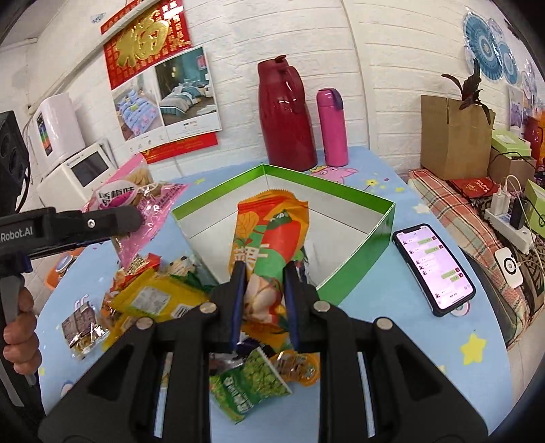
Q: Find the green pea packet. Give the pixel, then the depth in centimetres.
A: column 248, row 384, 12.6 centimeters
Q: The phone closer than 9.8 centimeters to the lens?
A: No
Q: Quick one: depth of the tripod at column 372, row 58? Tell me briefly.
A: I don't see any tripod in this image.
Q: Find a green box. Give the pixel, then the depth in centimetres.
A: column 360, row 256, 18.9 centimeters
Q: Give the pixel coordinates of a pink flask.
A: column 331, row 127
